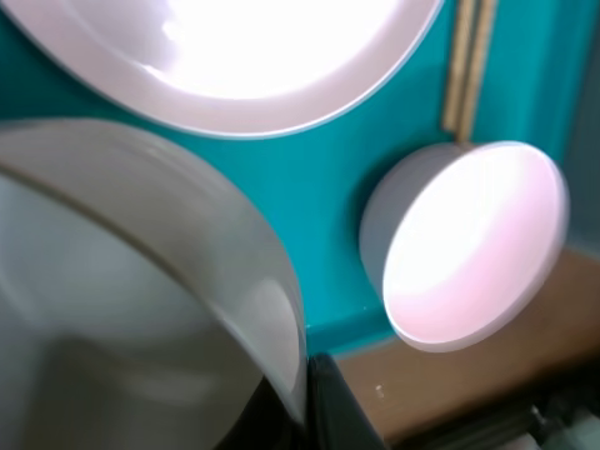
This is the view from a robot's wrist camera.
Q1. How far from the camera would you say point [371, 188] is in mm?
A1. 230 mm

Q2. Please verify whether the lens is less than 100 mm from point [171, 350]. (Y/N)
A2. N

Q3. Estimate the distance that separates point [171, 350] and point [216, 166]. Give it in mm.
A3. 92 mm

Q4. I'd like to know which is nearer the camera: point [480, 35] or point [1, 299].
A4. Point [1, 299]

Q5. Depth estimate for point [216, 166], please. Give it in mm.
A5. 194 mm

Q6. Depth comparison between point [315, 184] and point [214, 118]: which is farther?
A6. Point [315, 184]

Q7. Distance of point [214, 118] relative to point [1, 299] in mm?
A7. 98 mm

